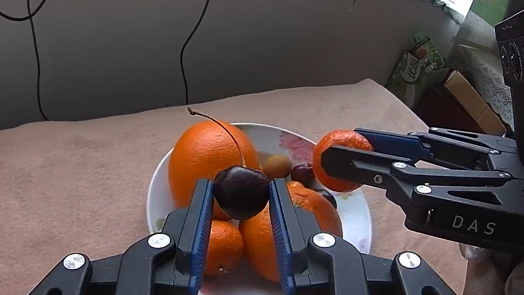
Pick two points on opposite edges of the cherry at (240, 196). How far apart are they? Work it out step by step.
True size ≈ 2.4 cm
Opposite edges: (240, 220), (242, 166)
Size in the image = √((242 - 240)² + (220 - 166)²) = 54 px
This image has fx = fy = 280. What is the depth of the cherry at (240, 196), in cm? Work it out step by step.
Distance = focal length × true size / size in the image = 280 × 2.4 / 54 = 12.4 cm
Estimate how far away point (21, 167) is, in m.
0.201
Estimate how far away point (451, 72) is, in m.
0.726
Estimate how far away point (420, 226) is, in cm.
9.3
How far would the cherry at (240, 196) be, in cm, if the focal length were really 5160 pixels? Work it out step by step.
Distance = focal length × true size / size in the image = 5160 × 2.4 / 54 = 229.3 cm
